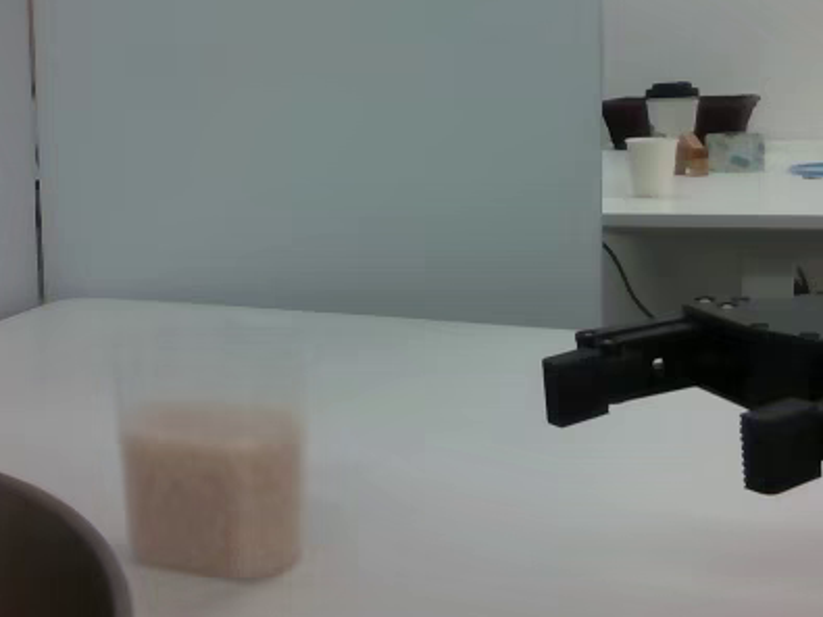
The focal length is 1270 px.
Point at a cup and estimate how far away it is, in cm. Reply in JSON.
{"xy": [219, 447], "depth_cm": 40.8}
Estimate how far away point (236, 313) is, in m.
0.849
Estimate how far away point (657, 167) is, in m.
1.710
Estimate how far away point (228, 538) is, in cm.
41.5
